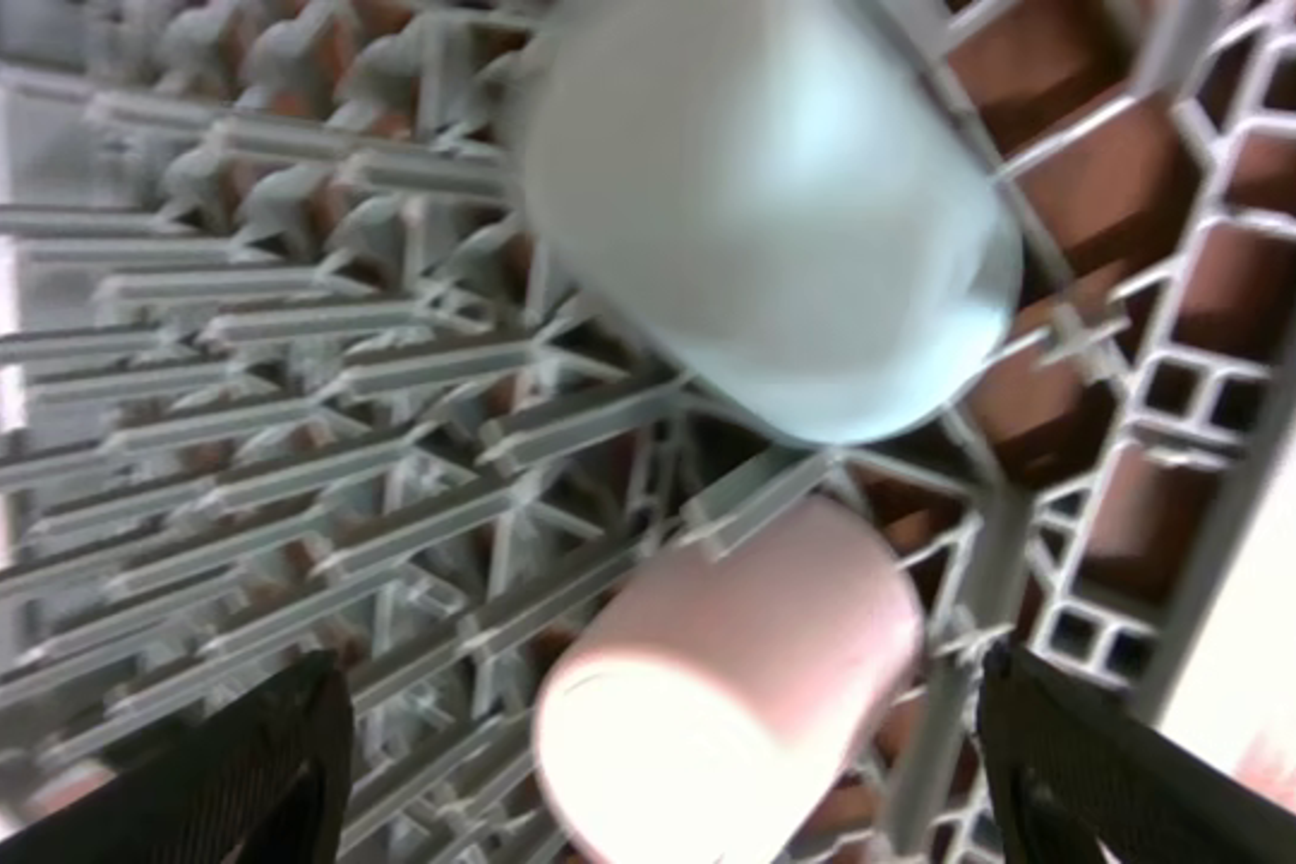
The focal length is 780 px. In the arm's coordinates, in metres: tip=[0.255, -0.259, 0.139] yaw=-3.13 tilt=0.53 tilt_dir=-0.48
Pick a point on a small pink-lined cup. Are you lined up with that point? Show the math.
Small pink-lined cup: at (718, 692)
Going straight down, the gripper lands at: (899, 476)
Error right in the picture ≈ -0.014 m
Error up in the picture ≈ -0.023 m
Picture right, in the arm's axes = (cos(yaw), sin(yaw)) = (cos(-3.13), sin(-3.13)) = (-1.000, -0.012)
Picture up, in the arm's axes = (-sin(yaw), cos(yaw)) = (0.012, -1.000)
Move = error right × picture right + error up × picture up = -0.014 × (-1.000, -0.012) + (-0.023) × (0.012, -1.000) = (0.014, 0.023) m
Goal = tip + move = (0.255, -0.259) + (0.014, 0.023) = (0.269, -0.236) m
Length of the move = √(0.014² + 0.023²) = 0.027 m
Lined up (within 0.02 m)? 0.027 ≥ 0.02, so no
